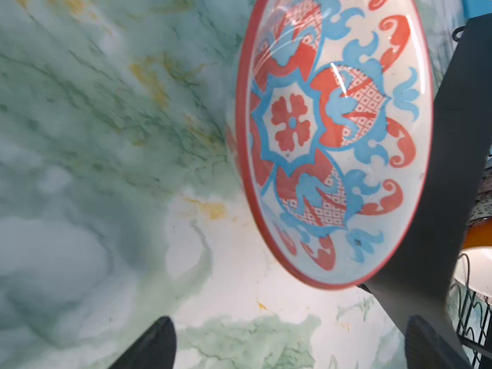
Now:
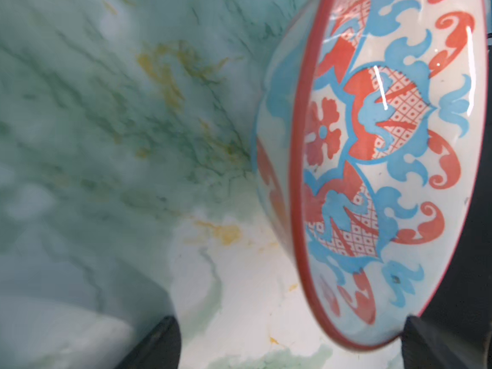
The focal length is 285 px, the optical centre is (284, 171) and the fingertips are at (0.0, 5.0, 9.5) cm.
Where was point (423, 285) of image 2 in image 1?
[382, 247]
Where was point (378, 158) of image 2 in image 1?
[346, 145]
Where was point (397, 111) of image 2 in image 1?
[360, 103]
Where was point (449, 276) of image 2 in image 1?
[408, 240]
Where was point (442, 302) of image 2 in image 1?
[403, 262]
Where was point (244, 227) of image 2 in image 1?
[228, 204]
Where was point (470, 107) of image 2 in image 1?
[418, 95]
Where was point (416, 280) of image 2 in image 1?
[376, 243]
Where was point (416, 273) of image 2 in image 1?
[377, 238]
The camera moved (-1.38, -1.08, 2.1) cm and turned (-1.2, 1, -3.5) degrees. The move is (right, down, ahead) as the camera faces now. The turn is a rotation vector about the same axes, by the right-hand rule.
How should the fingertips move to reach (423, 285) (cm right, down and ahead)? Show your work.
Same point in image 1: (382, 247)
Lens distortion: small
Corrected for the turn = (382, 247) rotated by (1.2, -1, 3.5) degrees = (371, 246)
Disparity in x = 371 − 423 = -52 px
Pixels from centre = 371 − 284 = 87 px
Depth = (focal length × move right − pixels from centre × move ahead) / disparity = (285 × (-1.38) − 87 × 2.1) / (-52) = (-393.3 − 182.7) / (-52) = -576 / (-52) = 11.1 cm
Right of the camera ≈ 5.4 cm
Down from the camera ≈ 4.2 cm
From the fingertips = (right, down, depth) − fingertips = (5.4, 4.2, 11.1) − (0.0, 5.0, 9.5) = (5.4, -0.8, 1.6) cm
Would the fingertips close on that exact spot? no
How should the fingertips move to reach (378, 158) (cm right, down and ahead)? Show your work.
Same point in image 1: (346, 145)
Lens distortion: small
Corrected for the turn = (346, 145) rotated by (1.2, -1, 3.5) degrees = (343, 143)
Disparity in x = 343 − 378 = -35 px
Pixels from centre = 343 − 284 = 59 px
Depth = (focal length × move right − pixels from centre × move ahead) / disparity = (285 × (-1.38) − 59 × 2.1) / (-35) = (-393.3 − 123.9) / (-35) = -517.2 / (-35) = 14.8 cm
Right of the camera = (x − centre x) × depth / focal length = (378 − 284) × 14.8 / 285 = 4.9 cm
Down from the camera = (y − centre y) × depth / focal length = (158 − 171) × 14.8 / 285 = -0.7 cm
From the fingertips = (right, down, depth) − fingertips = (4.9, -0.7, 14.8) − (0.0, 5.0, 9.5) = (4.9, -5.7, 5.3) cm
Would the fingertips close on that exact spot? no
